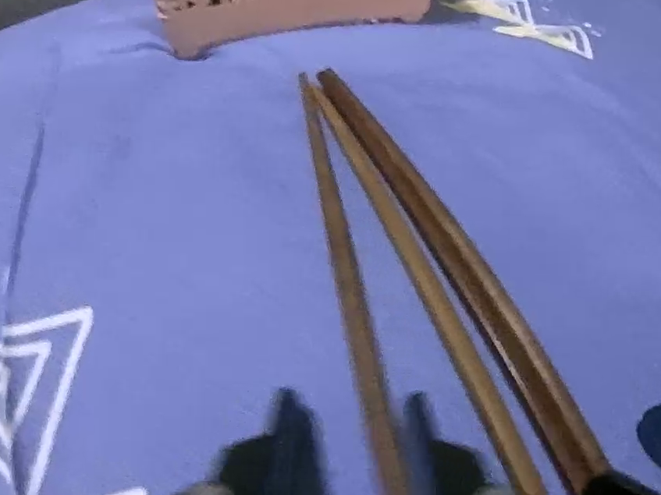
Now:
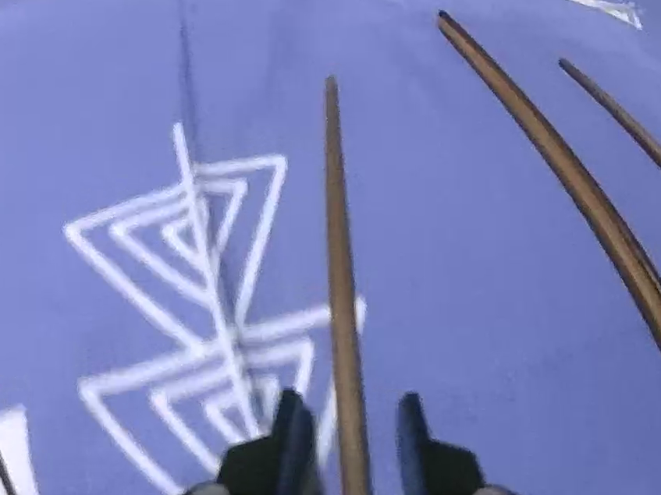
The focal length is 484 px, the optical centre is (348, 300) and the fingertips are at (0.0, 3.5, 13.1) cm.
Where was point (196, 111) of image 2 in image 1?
[20, 246]
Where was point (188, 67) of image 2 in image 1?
[31, 186]
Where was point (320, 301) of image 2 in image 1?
[101, 490]
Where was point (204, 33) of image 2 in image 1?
[55, 140]
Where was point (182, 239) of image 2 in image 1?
out of view
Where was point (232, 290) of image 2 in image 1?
[22, 474]
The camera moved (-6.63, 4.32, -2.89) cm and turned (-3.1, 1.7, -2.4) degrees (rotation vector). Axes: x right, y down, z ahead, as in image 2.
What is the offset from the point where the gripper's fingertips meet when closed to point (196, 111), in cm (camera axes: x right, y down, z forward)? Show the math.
Same point in image 1: (20, 246)
Lens distortion: too large to triangulate
Depth by eye ≈ 18.1 cm
Right of the camera ≈ -6.3 cm
Down from the camera ≈ -7.8 cm
From the fingertips = (right, down, depth) − fingertips = (-6.3, -7.8, 18.1) − (0.0, 3.5, 13.1) = (-6.3, -11.3, 5.0) cm
Between the fingers? no
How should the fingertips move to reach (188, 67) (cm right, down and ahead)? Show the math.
Same point in image 1: (31, 186)
Lens distortion: too large to triangulate
Depth by eye ≈ 19.6 cm
Right of the camera ≈ -7.4 cm
Down from the camera ≈ -10.8 cm
From the fingertips = (right, down, depth) − fingertips = (-7.4, -10.8, 19.6) − (0.0, 3.5, 13.1) = (-7.4, -14.3, 6.5) cm
Between the fingers? no
